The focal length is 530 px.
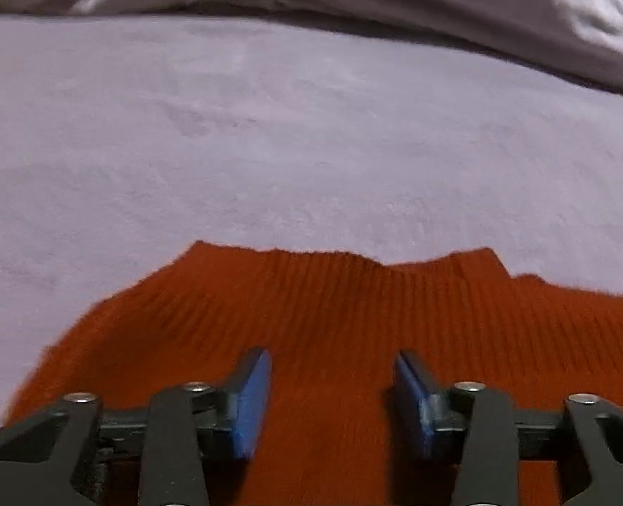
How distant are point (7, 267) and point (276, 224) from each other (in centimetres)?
12.6

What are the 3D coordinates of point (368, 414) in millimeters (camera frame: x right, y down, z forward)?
(16, 45, 142)

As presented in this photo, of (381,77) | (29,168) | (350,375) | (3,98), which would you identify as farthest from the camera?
(381,77)

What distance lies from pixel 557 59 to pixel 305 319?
1.742ft

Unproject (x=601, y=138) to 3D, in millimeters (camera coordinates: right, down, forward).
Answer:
(244, -95, 388)

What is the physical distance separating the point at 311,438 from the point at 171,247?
0.120 meters

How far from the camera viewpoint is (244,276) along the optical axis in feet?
0.583

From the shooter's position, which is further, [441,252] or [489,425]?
[441,252]

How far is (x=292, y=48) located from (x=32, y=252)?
0.347 metres

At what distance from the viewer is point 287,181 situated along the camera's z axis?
10.99 inches

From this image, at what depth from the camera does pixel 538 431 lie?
0.092 m

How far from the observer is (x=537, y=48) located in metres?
0.538

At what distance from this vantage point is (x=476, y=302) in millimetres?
178

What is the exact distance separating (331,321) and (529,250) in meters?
0.132

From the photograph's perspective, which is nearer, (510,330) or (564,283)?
(510,330)

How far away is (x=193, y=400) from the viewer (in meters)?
0.101

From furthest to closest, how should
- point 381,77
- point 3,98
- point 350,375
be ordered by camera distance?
1. point 381,77
2. point 3,98
3. point 350,375

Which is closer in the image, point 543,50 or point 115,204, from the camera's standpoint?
point 115,204

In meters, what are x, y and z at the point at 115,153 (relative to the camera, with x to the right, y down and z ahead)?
(-0.114, -0.057, 0.287)

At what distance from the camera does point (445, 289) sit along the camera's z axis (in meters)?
0.184

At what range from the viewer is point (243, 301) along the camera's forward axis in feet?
0.554

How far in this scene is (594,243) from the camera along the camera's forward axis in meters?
0.259

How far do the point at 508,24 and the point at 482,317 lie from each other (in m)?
0.487
